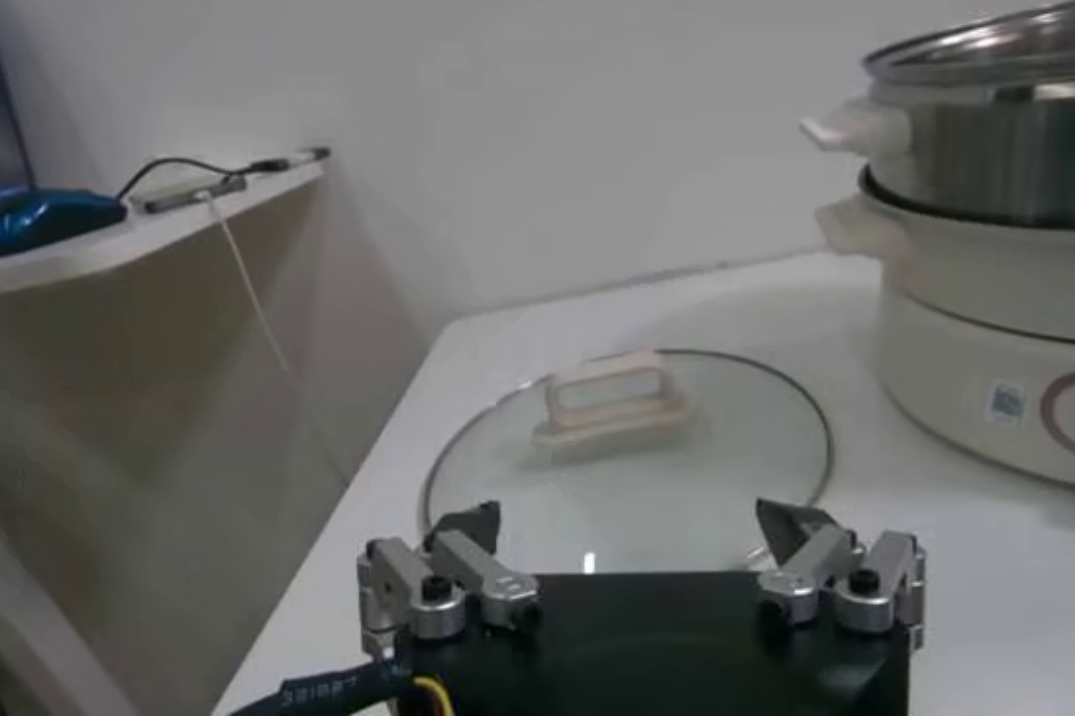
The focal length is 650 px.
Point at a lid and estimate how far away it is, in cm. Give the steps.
Position in the image: (626, 456)
Edges: (437, 464), (833, 457)
Apparent span = √((833 − 437)² + (464 − 457)²) = 396 px
Physical span ≈ 28.3 cm
Distance = focal length × physical span / apparent span = 650 × 28.3 / 396 = 46.5 cm
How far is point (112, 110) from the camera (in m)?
0.713
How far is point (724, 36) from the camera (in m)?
0.644
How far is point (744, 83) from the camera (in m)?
0.662
